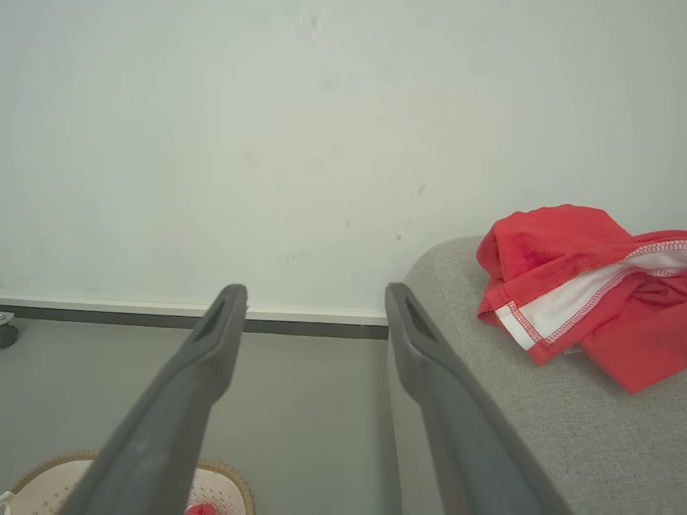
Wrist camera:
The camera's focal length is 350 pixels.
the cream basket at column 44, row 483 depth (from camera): 0.375 meters.
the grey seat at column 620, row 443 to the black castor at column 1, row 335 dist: 1.034 meters.
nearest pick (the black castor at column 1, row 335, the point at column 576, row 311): The point at column 576, row 311.
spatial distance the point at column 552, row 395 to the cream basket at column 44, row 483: 0.557 meters.
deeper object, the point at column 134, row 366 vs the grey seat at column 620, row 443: The point at column 134, row 366.
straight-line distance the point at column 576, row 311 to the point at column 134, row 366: 0.753 meters.
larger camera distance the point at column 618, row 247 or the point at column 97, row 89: The point at column 97, row 89.
